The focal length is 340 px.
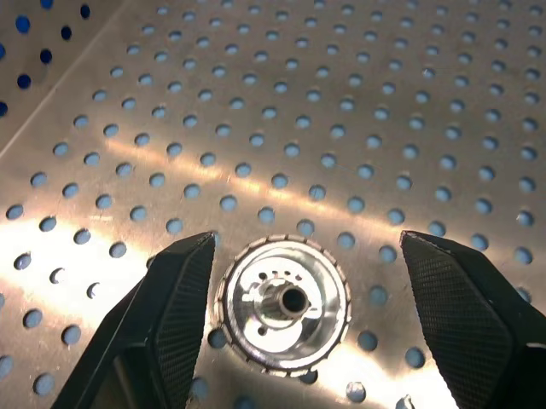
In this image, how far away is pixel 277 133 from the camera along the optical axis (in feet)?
0.493

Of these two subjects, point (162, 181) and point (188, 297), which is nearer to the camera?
point (188, 297)

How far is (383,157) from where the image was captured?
0.477 ft

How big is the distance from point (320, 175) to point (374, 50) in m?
0.080

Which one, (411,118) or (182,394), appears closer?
(182,394)

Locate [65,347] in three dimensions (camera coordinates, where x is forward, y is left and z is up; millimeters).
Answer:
(113, 67, -48)

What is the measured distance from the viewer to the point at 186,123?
0.152m

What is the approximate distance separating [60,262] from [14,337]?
2.8 centimetres

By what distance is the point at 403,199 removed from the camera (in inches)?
5.39

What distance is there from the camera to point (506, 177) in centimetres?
14.2

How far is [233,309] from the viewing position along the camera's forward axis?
113 mm

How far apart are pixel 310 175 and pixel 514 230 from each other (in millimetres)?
84

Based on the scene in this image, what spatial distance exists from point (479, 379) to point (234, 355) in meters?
0.071

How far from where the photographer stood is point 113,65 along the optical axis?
0.549 feet

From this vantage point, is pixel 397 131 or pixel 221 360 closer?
pixel 221 360

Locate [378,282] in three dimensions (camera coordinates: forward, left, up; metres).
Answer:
(0.121, -0.041, -0.028)

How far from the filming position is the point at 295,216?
0.434 ft

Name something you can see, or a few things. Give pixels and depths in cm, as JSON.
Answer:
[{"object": "shiny round metal roller", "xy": [286, 303], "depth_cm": 11.3}, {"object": "perforated steel tray", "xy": [341, 128], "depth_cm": 15.1}]
